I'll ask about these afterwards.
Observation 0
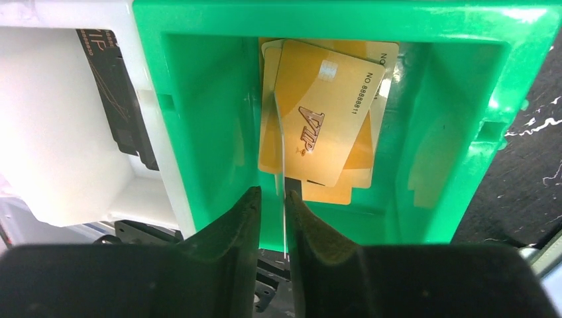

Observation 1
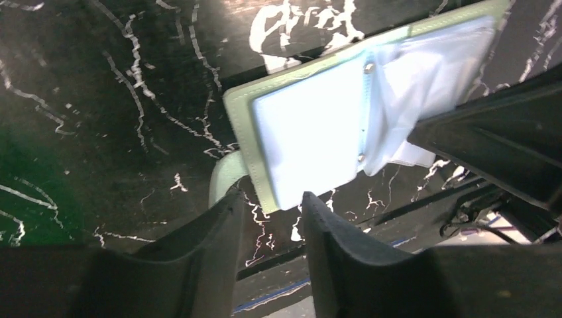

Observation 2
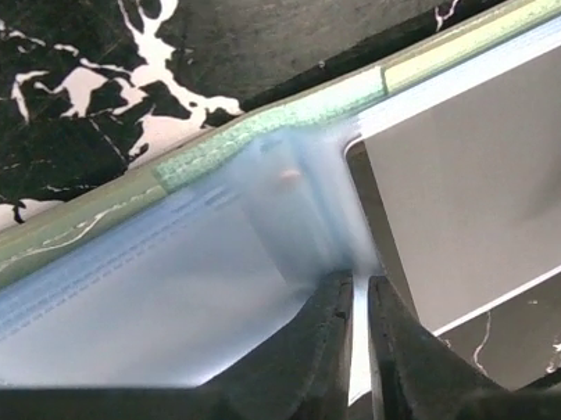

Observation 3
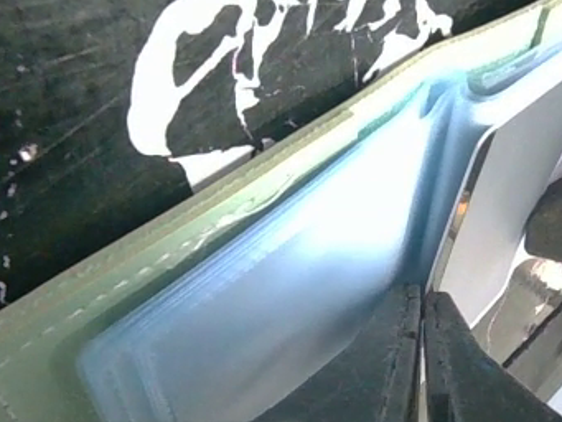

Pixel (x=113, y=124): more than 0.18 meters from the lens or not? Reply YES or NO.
NO

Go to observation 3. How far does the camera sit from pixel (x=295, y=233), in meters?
0.108 meters

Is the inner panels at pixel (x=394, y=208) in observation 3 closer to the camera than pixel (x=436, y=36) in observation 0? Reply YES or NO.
NO

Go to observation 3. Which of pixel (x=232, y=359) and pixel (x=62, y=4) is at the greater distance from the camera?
pixel (x=232, y=359)

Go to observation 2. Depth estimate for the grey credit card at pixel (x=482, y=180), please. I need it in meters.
0.132 meters

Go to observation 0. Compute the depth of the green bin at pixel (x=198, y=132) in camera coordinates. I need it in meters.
0.126 meters

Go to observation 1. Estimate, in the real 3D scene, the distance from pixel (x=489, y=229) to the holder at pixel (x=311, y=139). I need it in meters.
0.394 meters

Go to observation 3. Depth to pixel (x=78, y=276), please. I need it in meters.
0.088 meters

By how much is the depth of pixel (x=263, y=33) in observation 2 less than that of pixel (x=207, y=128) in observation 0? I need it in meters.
0.033 meters

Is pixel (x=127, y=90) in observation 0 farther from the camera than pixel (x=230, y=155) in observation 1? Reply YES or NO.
YES

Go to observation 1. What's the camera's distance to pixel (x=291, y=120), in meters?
0.154 meters

